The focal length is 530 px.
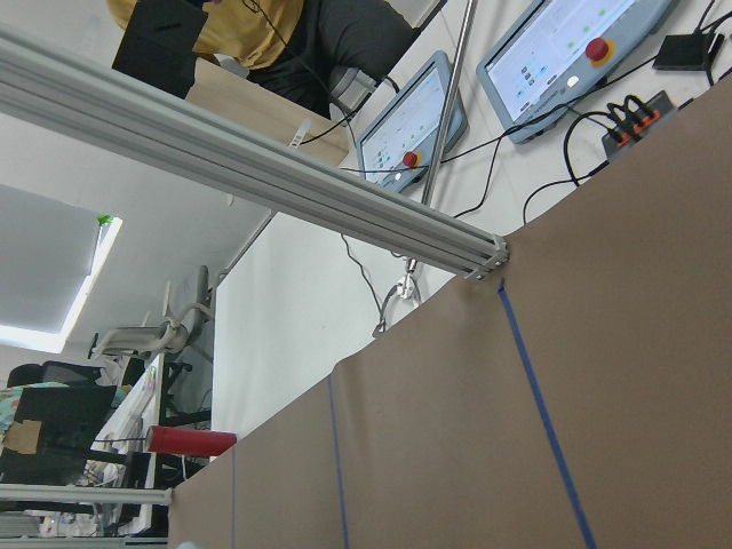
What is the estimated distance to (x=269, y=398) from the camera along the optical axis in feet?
4.38

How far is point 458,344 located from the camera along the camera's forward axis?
705mm

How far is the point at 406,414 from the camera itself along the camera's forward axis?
753 mm

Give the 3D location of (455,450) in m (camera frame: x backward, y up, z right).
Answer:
(-0.663, -0.222, 0.111)

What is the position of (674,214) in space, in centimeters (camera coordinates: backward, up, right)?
(-51.4, 5.7, 29.8)

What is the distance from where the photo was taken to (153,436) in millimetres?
1308

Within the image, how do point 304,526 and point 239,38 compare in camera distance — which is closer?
point 304,526

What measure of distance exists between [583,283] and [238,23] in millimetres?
1244

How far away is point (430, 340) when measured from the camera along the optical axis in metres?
0.75

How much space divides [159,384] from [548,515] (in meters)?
1.93

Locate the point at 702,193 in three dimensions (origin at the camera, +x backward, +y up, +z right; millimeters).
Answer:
(-497, 74, 316)

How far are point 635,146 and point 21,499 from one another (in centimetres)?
145.1

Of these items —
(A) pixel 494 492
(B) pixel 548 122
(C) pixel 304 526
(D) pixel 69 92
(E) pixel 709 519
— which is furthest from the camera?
(C) pixel 304 526

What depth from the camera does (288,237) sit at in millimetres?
1485

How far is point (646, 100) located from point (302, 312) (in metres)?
0.88

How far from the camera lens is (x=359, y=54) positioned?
4.375ft

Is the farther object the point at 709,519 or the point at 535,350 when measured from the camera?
the point at 535,350

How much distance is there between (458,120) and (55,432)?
196.2 cm

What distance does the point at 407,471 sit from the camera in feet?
2.37

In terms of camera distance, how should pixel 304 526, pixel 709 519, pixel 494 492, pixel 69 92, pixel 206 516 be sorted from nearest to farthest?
pixel 69 92, pixel 709 519, pixel 494 492, pixel 304 526, pixel 206 516

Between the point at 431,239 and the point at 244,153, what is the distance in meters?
0.25

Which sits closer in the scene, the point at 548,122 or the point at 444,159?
the point at 548,122

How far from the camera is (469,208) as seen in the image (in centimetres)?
90.8
